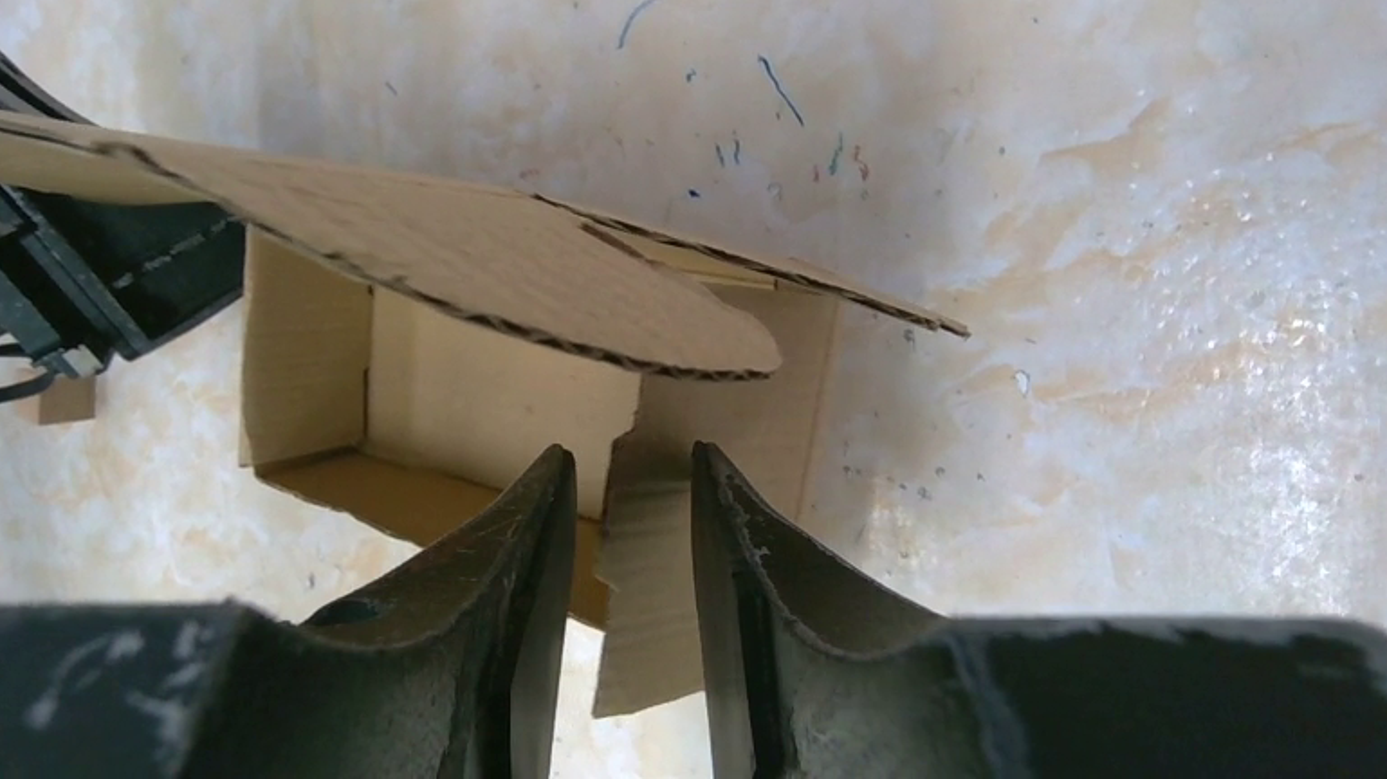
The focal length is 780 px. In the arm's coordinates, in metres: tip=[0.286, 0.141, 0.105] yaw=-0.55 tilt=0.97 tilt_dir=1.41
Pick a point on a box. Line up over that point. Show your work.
Box: pixel (453, 383)
Spot straight below the gripper: (670, 449)
Offset right in the picture ≈ -0.128 m
Offset up in the picture ≈ 0.007 m
Picture right, in the arm's axes = (cos(yaw), sin(yaw)) = (cos(-0.55), sin(-0.55)) = (0.853, -0.523)
Picture up, in the arm's axes = (-sin(yaw), cos(yaw)) = (0.523, 0.853)
Move = offset right × picture right + offset up × picture up = -0.128 × (0.853, -0.523) + 0.007 × (0.523, 0.853) = (-0.106, 0.073) m
Goal = tip + move = (0.286, 0.141) + (-0.106, 0.073) = (0.180, 0.214) m
Length of the move = √((-0.106)² + 0.073²) = 0.129 m
Lined up already (within 0.02 m)? 0.129 ≥ 0.02, so no
